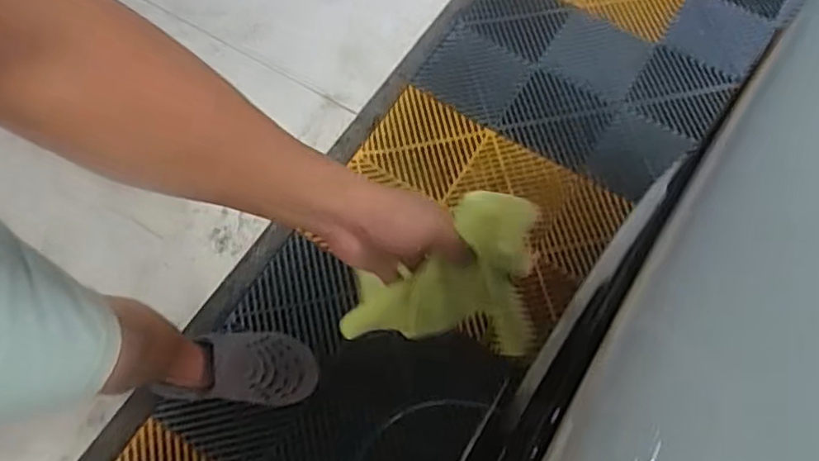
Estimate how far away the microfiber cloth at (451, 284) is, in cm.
56.8
